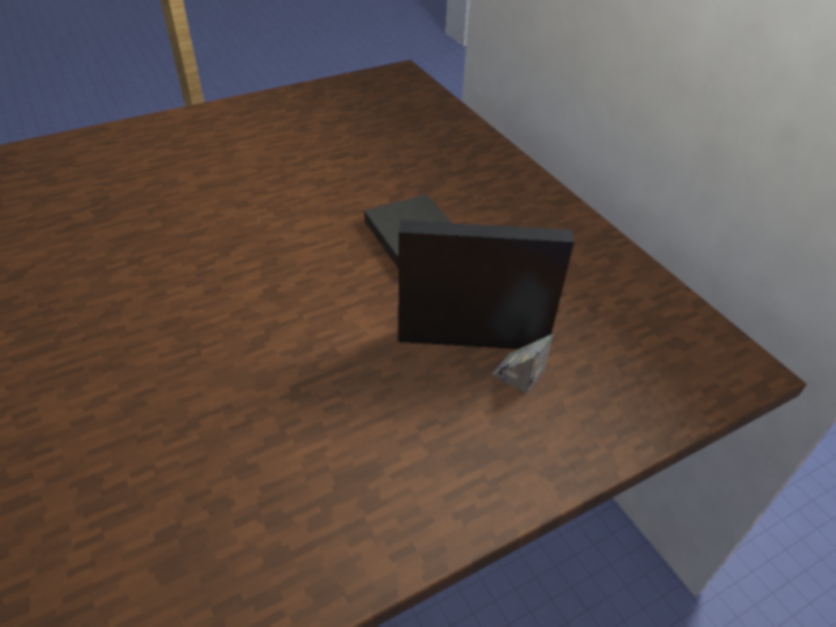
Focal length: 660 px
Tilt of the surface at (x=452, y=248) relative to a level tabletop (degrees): 90
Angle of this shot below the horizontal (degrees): 45
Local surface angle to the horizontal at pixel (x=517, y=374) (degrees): 90
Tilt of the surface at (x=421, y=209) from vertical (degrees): 90
